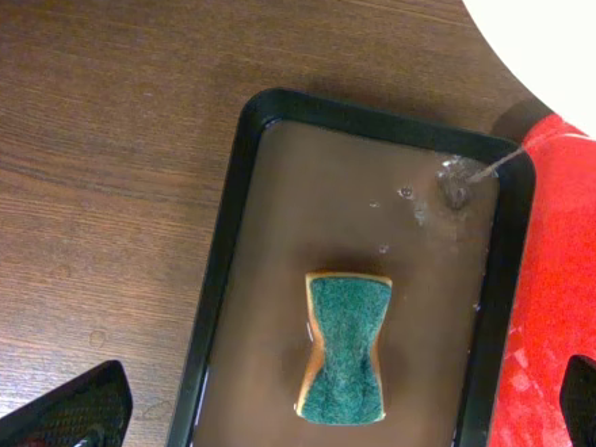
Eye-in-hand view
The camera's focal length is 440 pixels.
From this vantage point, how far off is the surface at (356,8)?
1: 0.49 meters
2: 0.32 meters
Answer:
2
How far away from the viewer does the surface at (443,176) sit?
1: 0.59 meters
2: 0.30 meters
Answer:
2
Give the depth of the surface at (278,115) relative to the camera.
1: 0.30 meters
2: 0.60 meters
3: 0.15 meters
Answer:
1
